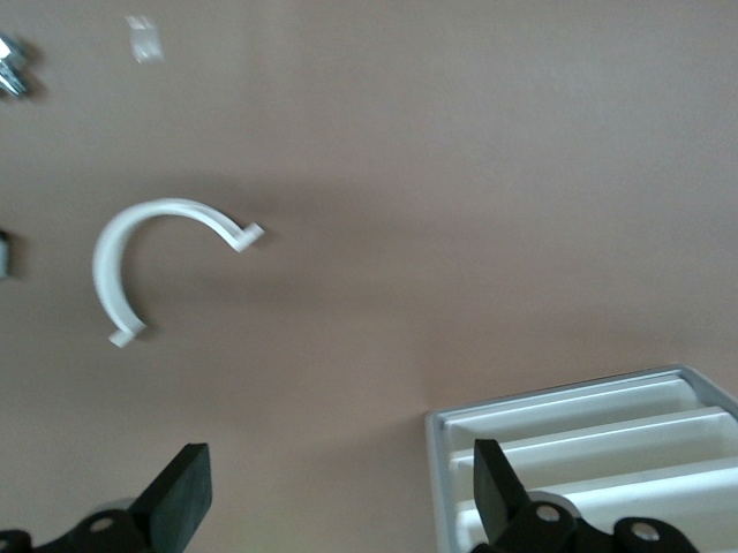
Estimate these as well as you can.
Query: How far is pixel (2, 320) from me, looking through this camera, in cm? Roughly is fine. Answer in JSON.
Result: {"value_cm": 48}
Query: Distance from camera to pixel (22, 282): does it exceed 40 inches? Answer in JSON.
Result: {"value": false}
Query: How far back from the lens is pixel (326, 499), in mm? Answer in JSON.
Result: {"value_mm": 546}
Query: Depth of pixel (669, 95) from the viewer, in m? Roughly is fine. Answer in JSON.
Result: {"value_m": 0.39}
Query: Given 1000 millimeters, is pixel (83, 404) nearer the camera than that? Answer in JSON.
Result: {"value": true}
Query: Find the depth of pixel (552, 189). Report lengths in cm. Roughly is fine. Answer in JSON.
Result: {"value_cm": 42}
